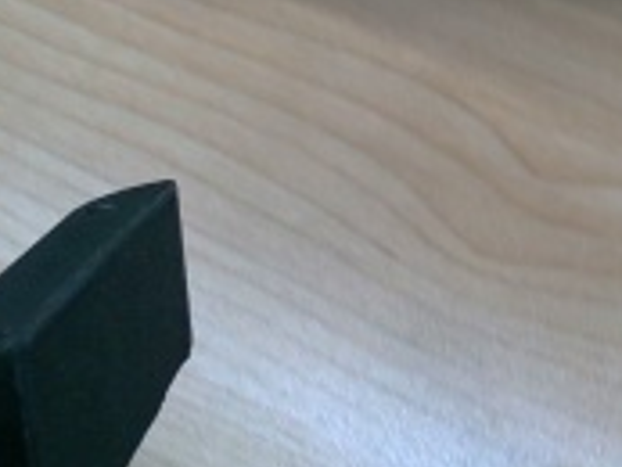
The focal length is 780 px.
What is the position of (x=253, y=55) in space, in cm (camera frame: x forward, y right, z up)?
(19.2, -1.3, 4.4)

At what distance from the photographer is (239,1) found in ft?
0.666

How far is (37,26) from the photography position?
19.9 cm

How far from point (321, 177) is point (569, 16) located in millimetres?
85

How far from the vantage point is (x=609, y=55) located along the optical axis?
0.622 ft

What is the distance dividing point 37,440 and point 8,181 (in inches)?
4.46

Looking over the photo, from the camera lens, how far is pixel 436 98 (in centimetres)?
18.3

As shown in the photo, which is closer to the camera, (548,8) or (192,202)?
(192,202)

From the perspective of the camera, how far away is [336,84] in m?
0.186

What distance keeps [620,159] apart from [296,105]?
2.99 inches

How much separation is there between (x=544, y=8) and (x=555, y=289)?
0.086 m

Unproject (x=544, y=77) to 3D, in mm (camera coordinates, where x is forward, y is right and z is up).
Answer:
(186, 58, 39)

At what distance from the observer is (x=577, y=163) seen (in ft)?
0.562

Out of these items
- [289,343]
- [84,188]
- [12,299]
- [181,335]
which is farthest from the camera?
[84,188]

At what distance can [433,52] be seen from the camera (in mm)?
192

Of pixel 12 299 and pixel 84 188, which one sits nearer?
pixel 12 299

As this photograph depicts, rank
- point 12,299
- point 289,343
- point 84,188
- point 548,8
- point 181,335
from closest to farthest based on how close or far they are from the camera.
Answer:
point 12,299 → point 181,335 → point 289,343 → point 84,188 → point 548,8

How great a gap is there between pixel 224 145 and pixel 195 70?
25 millimetres

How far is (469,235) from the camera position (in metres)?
0.162

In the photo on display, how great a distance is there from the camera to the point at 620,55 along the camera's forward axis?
190 millimetres

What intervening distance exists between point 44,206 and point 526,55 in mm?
117

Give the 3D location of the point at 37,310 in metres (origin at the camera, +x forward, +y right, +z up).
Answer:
(0.073, -0.023, -0.007)

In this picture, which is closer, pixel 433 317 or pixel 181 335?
pixel 181 335
